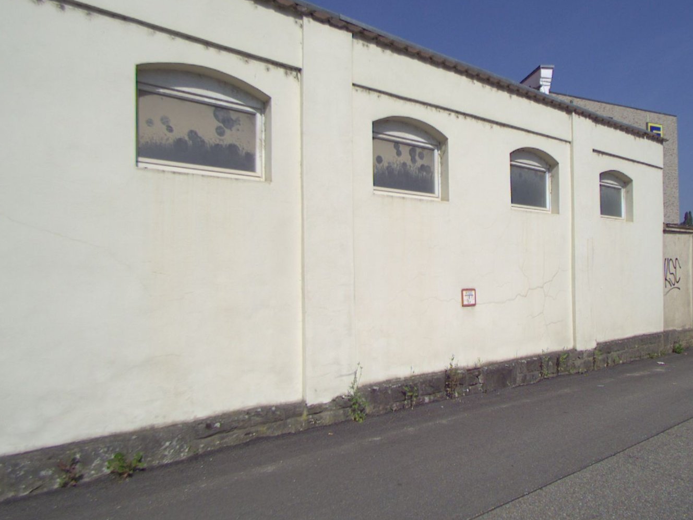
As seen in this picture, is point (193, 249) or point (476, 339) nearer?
point (193, 249)

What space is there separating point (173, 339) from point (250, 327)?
67cm

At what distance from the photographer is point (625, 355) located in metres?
8.38

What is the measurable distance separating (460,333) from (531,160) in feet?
9.43

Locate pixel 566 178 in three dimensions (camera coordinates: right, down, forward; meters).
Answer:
(3.36, -1.19, 7.64)

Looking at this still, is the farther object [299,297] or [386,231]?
[386,231]

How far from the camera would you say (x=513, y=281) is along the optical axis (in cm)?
688

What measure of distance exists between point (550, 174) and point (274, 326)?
5087 mm

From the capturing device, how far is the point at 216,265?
4607 millimetres

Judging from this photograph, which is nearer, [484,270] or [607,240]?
[484,270]

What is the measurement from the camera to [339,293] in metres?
5.24

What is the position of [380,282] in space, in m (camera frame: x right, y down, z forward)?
(0.38, 0.24, 5.62)

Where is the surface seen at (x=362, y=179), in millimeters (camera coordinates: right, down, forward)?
(183, -826, 5527)

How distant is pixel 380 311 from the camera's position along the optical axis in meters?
5.60

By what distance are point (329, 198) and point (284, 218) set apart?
53cm

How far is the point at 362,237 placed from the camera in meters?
5.51

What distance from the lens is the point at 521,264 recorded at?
701cm

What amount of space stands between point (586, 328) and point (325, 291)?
4749 mm

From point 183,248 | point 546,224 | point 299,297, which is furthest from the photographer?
point 546,224

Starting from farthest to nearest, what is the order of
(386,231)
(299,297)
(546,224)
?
(546,224) > (386,231) > (299,297)

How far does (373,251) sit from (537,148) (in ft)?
11.3

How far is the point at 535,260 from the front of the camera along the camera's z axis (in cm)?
718

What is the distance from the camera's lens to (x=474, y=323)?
6.40 metres
